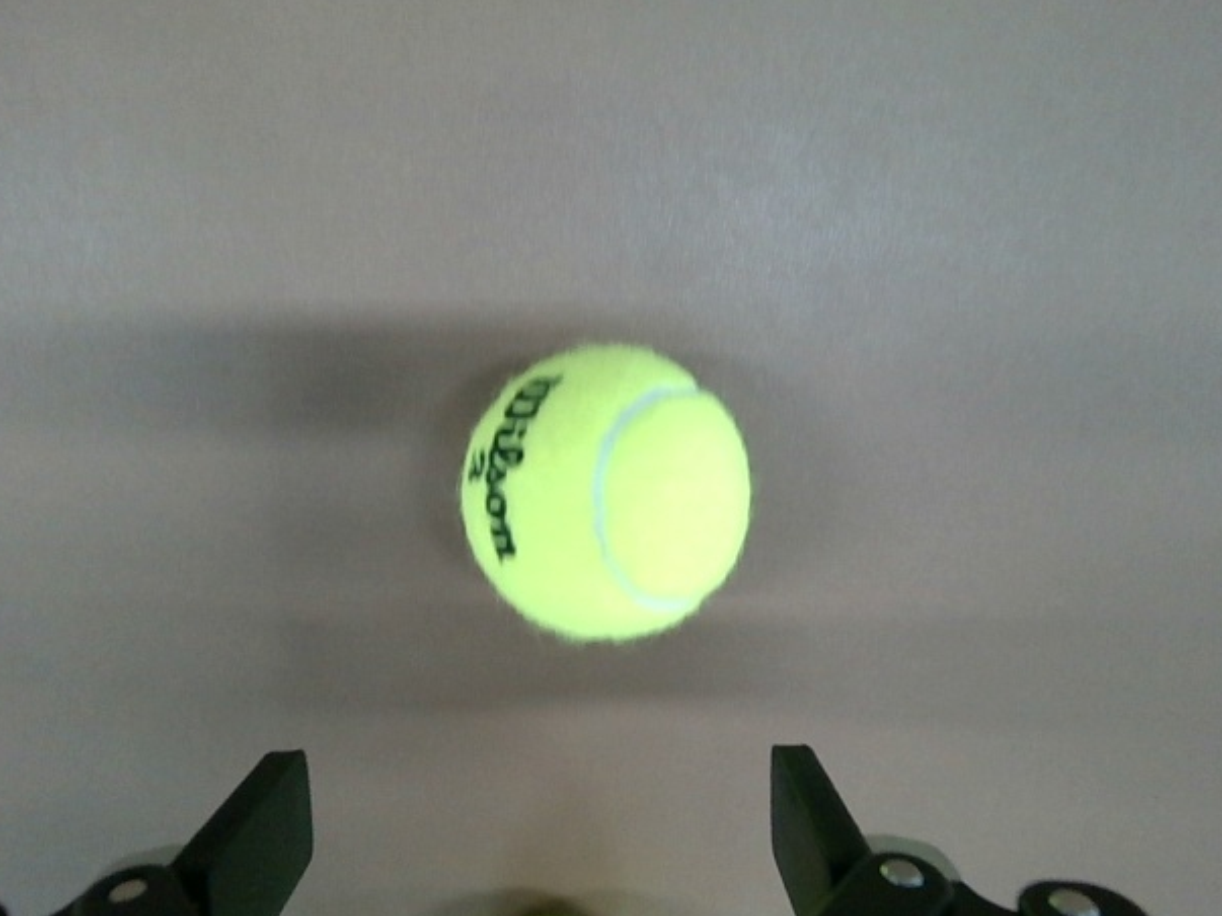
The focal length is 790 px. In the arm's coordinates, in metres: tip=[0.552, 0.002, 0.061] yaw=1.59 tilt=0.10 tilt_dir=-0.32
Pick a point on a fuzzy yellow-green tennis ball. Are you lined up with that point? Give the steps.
Fuzzy yellow-green tennis ball: at (608, 469)
Going straight down, the gripper lands at: (560, 638)
Error right in the picture ≈ 0.014 m
Error up in the picture ≈ 0.063 m
Picture right, in the arm's axes = (cos(yaw), sin(yaw)) = (cos(1.59), sin(1.59)) = (-0.019, 1.000)
Picture up, in the arm's axes = (-sin(yaw), cos(yaw)) = (-1.000, -0.019)
Move = error right × picture right + error up × picture up = 0.014 × (-0.019, 1.000) + 0.063 × (-1.000, -0.019) = (-0.063, 0.013) m
Goal = tip + move = (0.552, 0.002) + (-0.063, 0.013) = (0.489, 0.015) m
Distance to move = √((-0.063)² + 0.013²) = 0.064 m
Lined up (within 0.02 m)? 0.064 ≥ 0.02, so no
